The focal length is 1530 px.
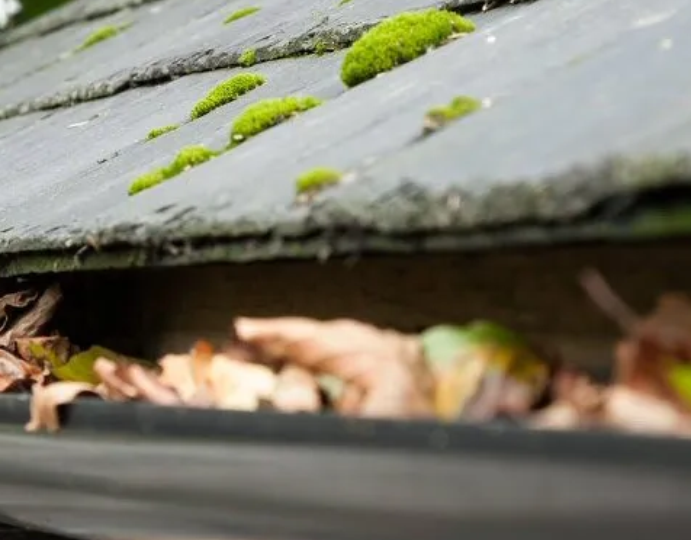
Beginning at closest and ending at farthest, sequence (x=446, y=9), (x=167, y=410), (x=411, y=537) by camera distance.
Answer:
1. (x=411, y=537)
2. (x=167, y=410)
3. (x=446, y=9)

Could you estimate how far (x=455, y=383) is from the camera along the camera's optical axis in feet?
2.77

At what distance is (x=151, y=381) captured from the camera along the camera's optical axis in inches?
41.6

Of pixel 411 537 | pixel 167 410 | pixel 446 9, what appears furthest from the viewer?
pixel 446 9

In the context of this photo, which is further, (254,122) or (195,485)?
(254,122)

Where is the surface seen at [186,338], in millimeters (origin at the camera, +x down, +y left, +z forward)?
(59, 137, 1317)

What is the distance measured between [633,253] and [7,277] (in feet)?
2.12

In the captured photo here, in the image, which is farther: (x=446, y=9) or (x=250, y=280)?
(x=446, y=9)

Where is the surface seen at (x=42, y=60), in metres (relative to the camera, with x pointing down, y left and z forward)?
(-0.41, 0.58, 2.92)

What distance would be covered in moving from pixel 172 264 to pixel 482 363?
0.91 ft

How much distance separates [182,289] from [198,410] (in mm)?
409

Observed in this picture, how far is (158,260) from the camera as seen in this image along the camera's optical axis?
105cm

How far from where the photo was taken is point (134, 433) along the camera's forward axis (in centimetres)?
99

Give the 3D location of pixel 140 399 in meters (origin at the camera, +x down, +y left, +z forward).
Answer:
(0.09, 0.14, 1.02)

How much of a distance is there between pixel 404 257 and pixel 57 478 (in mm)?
296

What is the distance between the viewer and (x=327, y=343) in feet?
3.06

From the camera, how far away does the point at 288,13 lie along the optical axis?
1968 mm

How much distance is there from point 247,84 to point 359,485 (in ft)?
2.82

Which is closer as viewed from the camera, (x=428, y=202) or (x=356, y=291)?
(x=428, y=202)

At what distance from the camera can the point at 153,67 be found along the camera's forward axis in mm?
2062

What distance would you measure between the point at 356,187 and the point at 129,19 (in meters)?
2.04

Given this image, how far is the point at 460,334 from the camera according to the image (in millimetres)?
904

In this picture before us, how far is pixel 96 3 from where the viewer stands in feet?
11.2
